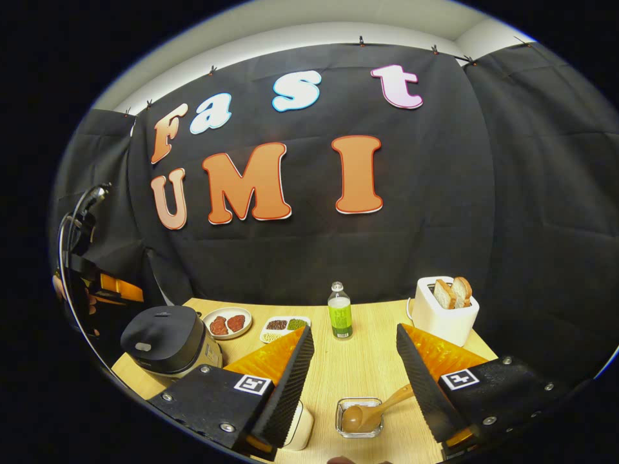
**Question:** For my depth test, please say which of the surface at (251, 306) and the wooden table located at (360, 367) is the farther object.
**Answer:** The surface at (251, 306).

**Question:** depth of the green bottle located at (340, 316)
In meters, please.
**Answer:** 0.506 m.

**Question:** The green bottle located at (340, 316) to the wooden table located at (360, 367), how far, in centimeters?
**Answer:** 17.1 cm.

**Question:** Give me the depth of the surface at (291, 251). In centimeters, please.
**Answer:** 78.8 cm.

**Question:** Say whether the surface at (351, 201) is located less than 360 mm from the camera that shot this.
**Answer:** No.

